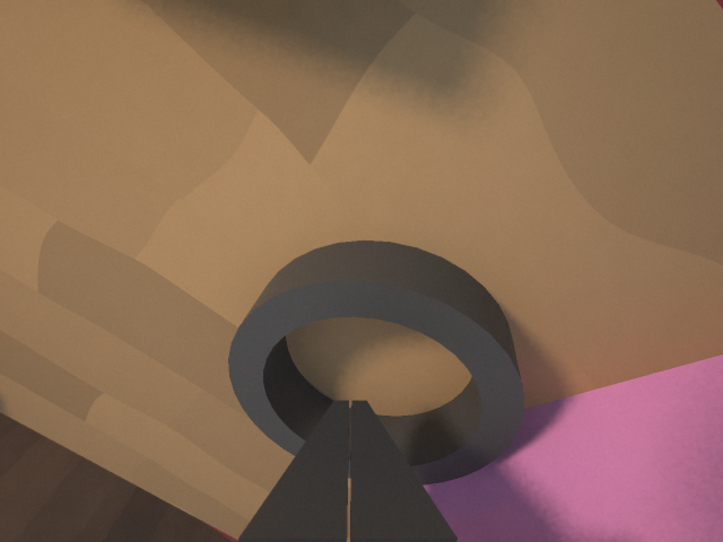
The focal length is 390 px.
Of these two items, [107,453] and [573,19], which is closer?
[573,19]

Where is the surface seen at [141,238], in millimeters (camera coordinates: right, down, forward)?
(-82, -12, 145)

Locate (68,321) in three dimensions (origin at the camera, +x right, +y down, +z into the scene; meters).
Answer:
(-0.135, 0.023, 0.180)

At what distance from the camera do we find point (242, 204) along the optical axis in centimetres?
13.0

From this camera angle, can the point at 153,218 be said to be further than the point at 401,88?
Yes

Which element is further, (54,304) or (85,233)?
(54,304)

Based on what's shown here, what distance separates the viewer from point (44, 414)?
9.11 inches

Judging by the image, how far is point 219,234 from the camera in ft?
0.453

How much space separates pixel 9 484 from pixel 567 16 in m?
0.616

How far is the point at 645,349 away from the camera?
5.20 inches

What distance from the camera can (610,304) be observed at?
12.5 cm

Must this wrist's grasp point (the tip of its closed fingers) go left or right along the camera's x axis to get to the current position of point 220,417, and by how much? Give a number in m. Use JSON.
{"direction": "left", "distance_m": 0.068}

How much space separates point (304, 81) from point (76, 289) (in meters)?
0.136

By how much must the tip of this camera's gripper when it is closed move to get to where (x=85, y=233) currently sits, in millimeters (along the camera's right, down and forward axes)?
(-102, -60, 17)

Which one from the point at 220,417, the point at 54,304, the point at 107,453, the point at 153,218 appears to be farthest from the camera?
the point at 107,453

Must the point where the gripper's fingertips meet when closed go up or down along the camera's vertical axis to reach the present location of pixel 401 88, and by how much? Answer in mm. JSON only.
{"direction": "up", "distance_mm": 93}

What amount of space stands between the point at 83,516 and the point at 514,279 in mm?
581

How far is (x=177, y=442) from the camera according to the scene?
0.221m

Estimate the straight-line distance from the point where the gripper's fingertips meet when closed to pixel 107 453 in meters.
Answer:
0.202

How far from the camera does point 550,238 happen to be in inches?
4.61

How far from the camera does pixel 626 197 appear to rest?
107 millimetres

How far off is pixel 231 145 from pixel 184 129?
0.015 meters

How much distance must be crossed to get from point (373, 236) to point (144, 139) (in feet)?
0.258

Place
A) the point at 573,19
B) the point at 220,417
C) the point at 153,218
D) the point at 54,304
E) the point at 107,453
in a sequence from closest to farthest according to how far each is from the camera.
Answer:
the point at 573,19 → the point at 153,218 → the point at 54,304 → the point at 220,417 → the point at 107,453

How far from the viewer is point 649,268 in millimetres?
116

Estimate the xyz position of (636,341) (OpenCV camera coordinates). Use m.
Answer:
(0.092, 0.024, 0.131)

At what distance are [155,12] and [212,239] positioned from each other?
6.8cm
